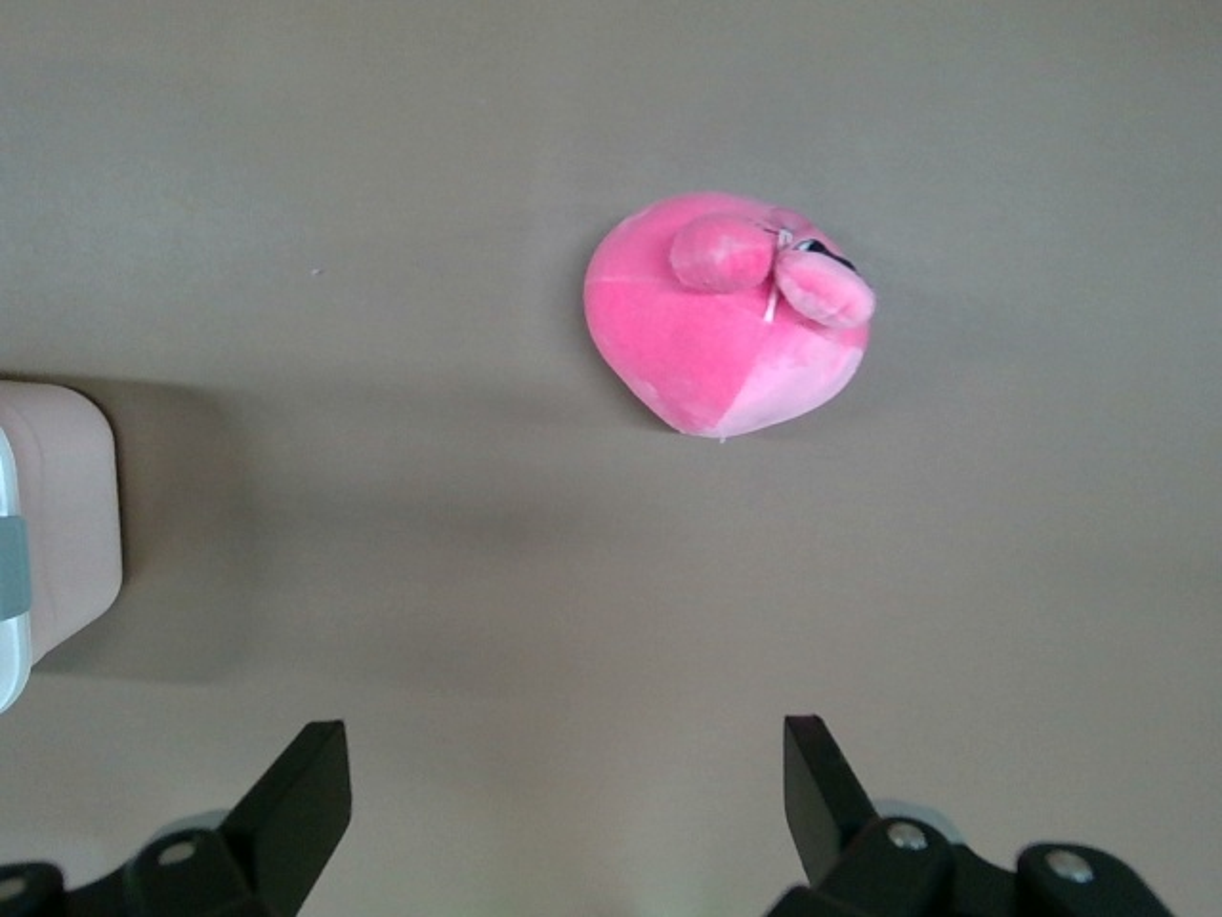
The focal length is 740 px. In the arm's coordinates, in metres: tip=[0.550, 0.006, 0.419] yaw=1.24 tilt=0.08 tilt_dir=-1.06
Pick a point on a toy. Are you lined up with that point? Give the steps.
Toy: at (728, 310)
Going straight down, the gripper lands at: (625, 443)
Gap right in the picture ≈ 0.063 m
Gap up in the picture ≈ 0.097 m
Picture right, in the arm's axes = (cos(yaw), sin(yaw)) = (cos(1.24), sin(1.24)) = (0.325, 0.946)
Picture up, in the arm's axes = (-sin(yaw), cos(yaw)) = (-0.946, 0.325)
Move = gap right × picture right + gap up × picture up = 0.063 × (0.325, 0.946) + 0.097 × (-0.946, 0.325) = (-0.071, 0.091) m
New position = tip + move = (0.550, 0.006) + (-0.071, 0.091) = (0.479, 0.097) m
Length of the move = √((-0.071)² + 0.091²) = 0.115 m
Lined up (within 0.02 m)? 0.115 ≥ 0.02, so no
